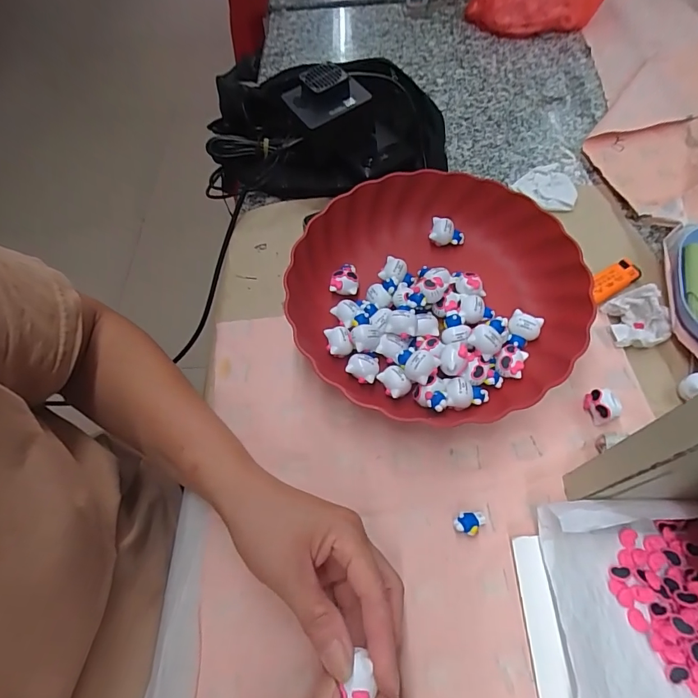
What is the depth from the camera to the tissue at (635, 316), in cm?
36.2
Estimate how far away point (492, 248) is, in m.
0.35
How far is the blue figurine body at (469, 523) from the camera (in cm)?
30.0
